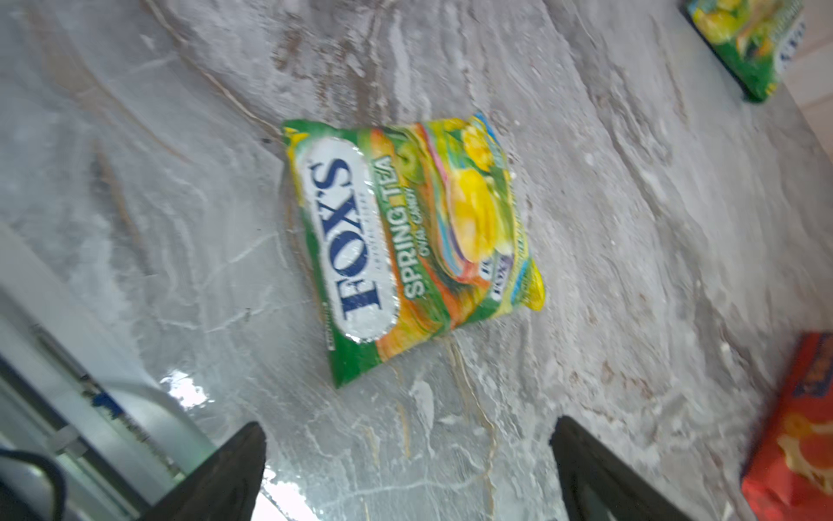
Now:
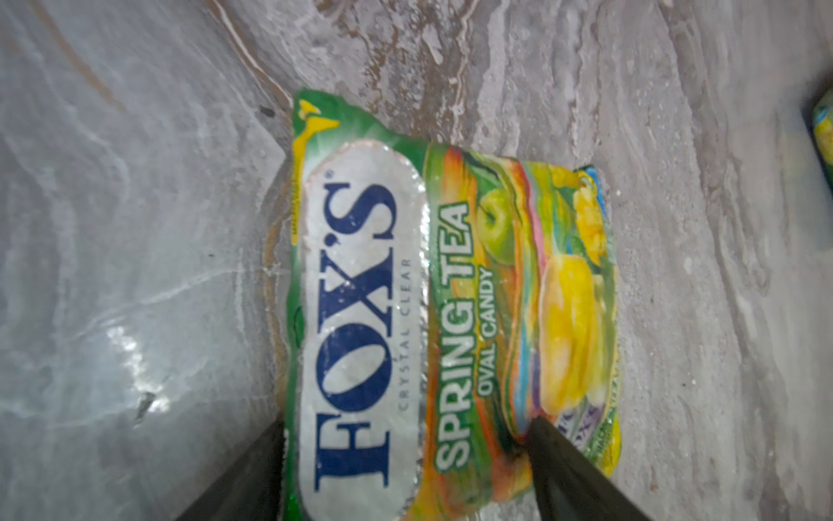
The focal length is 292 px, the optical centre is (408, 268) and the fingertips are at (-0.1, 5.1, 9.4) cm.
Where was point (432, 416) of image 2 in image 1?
[395, 270]
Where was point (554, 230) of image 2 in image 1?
[450, 157]
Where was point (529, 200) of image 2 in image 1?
[429, 143]
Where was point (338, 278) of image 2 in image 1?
[328, 211]
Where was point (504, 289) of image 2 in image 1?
[422, 196]
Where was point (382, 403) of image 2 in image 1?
[367, 268]
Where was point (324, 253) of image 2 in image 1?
[318, 201]
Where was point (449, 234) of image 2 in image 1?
[382, 174]
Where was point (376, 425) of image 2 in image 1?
[367, 279]
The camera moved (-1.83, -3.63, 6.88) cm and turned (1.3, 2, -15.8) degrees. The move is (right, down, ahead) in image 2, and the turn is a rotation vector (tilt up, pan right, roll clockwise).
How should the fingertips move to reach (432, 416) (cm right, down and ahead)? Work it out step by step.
Same point in image 1: (395, 270)
Lens distortion: small
Without the rotation = (395, 270) rotated by (-1.3, -2, 15.8) degrees = (384, 272)
Disparity in y = 272 - 416 = -144 px
Pixels from centre = 272 - 268 = 4 px
Depth = (focal length * move down - pixels from centre * move ahead) / disparity = (292 * (-3.63) - 4 * 6.88) / (-144) = (-1059.96 - 27.52) / (-144) = -1087.48 / (-144) = 7.6 cm
Right of the camera: about 0.6 cm
Down from the camera: about 3.6 cm
Offset = (right, down, depth) - fingertips = (0.6, 3.6, 7.6) - (-0.1, 5.1, 9.4) = (0.7, -1.5, -1.8) cm
Would closing now pinch that exact spot? no
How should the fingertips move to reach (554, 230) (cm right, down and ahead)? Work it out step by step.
Same point in image 1: (450, 157)
Lens distortion: small
Without the rotation = (450, 157) rotated by (-1.3, -2, 15.8) degrees = (467, 179)
Disparity in x = 467 - 554 = -87 px
Pixels from centre = 467 - 408 = 59 px
Depth = (focal length * move right - pixels from centre * move ahead) / disparity = (292 * (-1.83) - 59 * 6.88) / (-87) = (-534.36 - 405.92) / (-87) = -940.28 / (-87) = 10.8 cm
Right of the camera = (x - centre x) * depth / focal length = (554 - 408) * 10.8 / 292 = 5.4 cm
Down from the camera = (y - centre y) * depth / focal length = (230 - 268) * 10.8 / 292 = -1.4 cm
Offset = (right, down, depth) - fingertips = (5.4, -1.4, 10.8) - (-0.1, 5.1, 9.4) = (5.5, -6.5, 1.4) cm
Would closing now pinch that exact spot? no
